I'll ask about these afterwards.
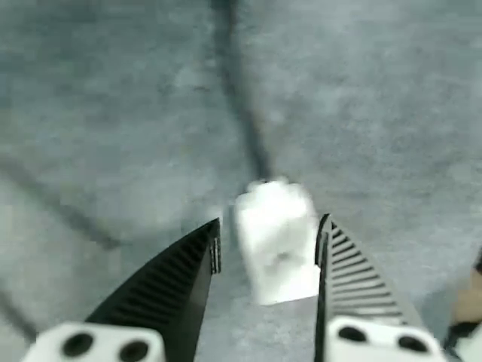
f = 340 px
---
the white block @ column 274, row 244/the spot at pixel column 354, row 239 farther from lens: white block @ column 274, row 244
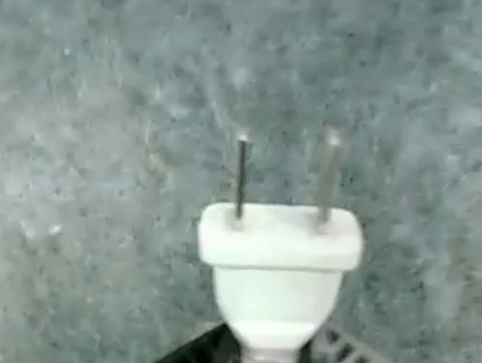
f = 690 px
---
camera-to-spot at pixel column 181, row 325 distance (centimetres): 18.0
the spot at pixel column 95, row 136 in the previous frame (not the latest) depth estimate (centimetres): 13.5
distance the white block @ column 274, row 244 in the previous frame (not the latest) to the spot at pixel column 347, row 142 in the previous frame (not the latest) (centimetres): 5.0
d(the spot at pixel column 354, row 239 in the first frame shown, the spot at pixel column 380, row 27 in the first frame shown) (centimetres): 7.3
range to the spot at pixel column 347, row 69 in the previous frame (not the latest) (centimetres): 12.4
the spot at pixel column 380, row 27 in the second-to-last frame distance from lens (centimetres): 11.8
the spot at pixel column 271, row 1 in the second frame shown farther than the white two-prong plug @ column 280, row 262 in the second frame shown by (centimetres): 4.2
